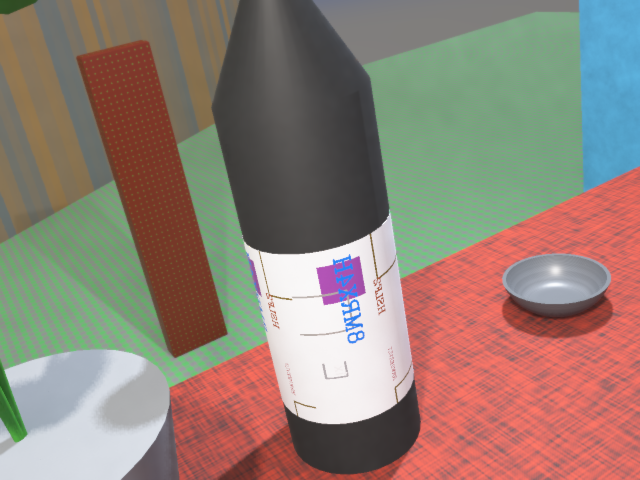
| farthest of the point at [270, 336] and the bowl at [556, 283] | the bowl at [556, 283] |
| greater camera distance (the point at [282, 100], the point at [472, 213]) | the point at [472, 213] |
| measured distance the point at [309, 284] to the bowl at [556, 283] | 290 millimetres |
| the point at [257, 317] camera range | 2233 millimetres |
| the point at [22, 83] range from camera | 3331 millimetres |
